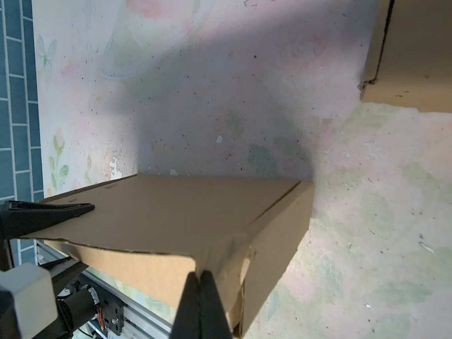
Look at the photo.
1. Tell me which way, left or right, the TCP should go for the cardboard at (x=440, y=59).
Right for the cardboard at (x=440, y=59).
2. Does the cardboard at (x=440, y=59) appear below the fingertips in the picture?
No.
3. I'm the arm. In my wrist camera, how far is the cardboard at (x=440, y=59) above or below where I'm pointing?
I'd say 2.8 inches up.
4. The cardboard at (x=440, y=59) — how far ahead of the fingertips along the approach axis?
It's 4.1 inches.
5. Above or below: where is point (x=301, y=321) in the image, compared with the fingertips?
Point (x=301, y=321) appears below the fingertips in the image.
